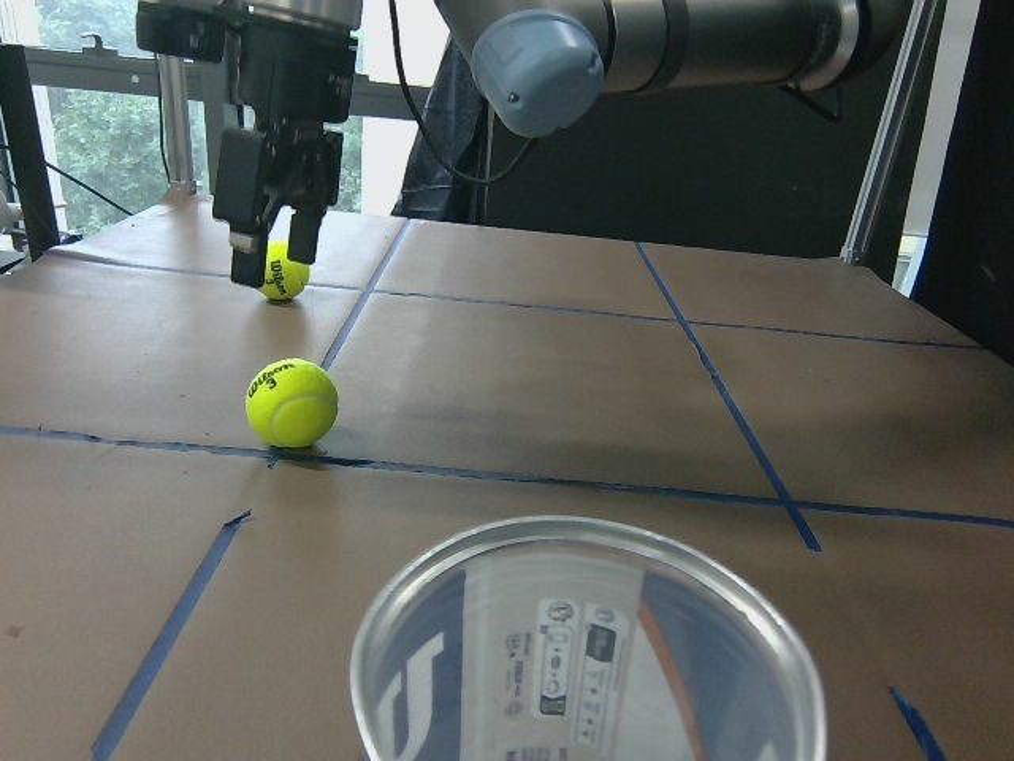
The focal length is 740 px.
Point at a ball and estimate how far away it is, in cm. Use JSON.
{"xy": [293, 395], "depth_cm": 53.9}
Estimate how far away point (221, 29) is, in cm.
45.0
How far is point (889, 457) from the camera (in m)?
0.66
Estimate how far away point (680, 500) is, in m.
0.56
